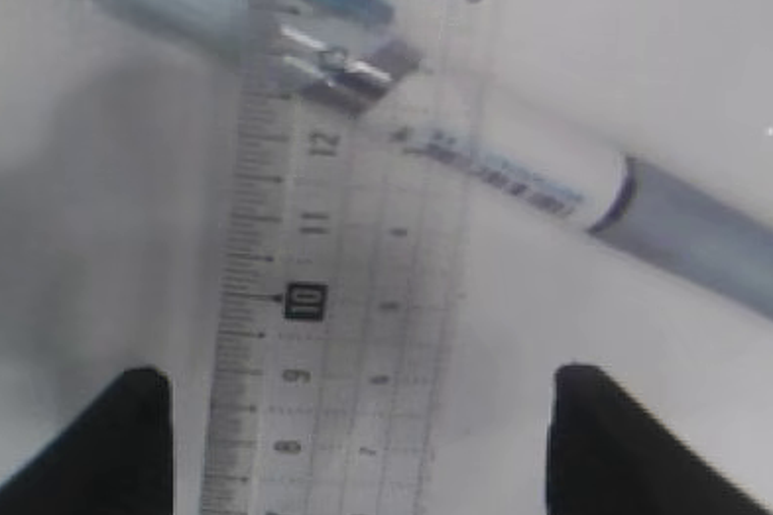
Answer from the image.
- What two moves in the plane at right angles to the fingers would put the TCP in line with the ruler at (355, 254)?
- left 0.0 inches; up 0.8 inches
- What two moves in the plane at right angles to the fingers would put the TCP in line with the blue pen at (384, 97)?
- right 0.1 inches; up 1.6 inches
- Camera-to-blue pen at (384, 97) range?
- 4.6 inches
